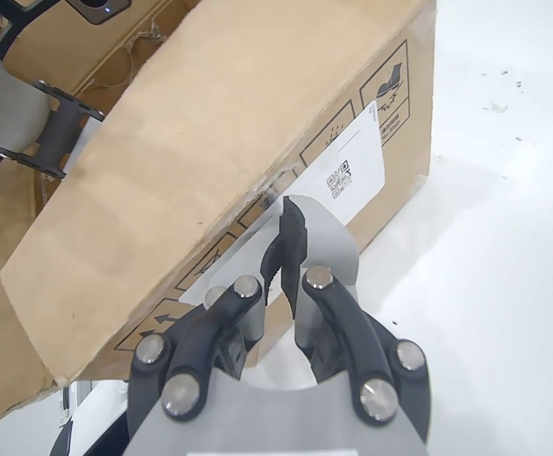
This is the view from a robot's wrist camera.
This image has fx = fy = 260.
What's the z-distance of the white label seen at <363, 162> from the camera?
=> 14.3 centimetres.
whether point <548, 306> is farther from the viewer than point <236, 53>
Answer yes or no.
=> Yes.
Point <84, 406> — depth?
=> 68.3 centimetres.
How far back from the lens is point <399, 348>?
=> 7.2 centimetres.
